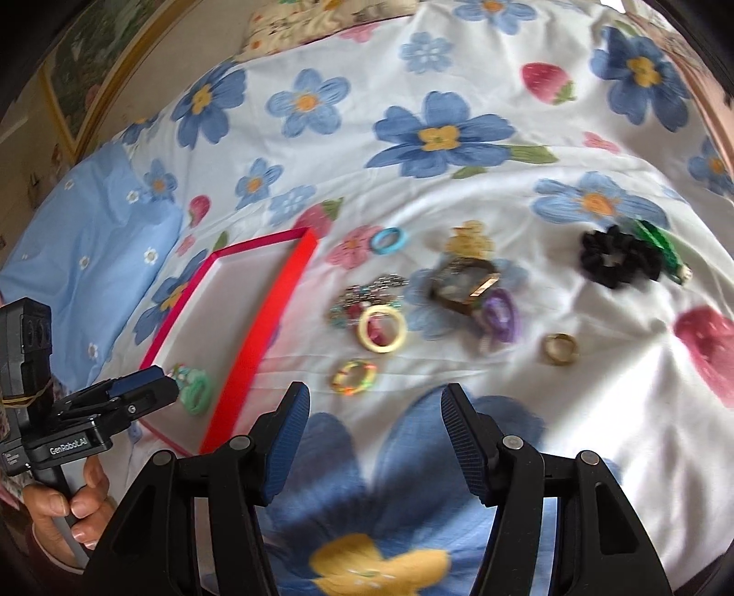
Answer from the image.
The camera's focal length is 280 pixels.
How much distance separates the camera from the spot at (x=472, y=209), in inches? Answer: 11.5
whats closer to the camera the spot at (x=364, y=336) or the spot at (x=291, y=284) Answer: spot at (x=364, y=336)
Quick one: depth of the spot at (x=553, y=463), in inches? Answer: 2.5
Depth estimate for the spot at (x=465, y=100), please. (Unit: inches) Answer: 16.6
How far from the camera would you say the spot at (x=332, y=471) is, in inches? Answer: 5.9
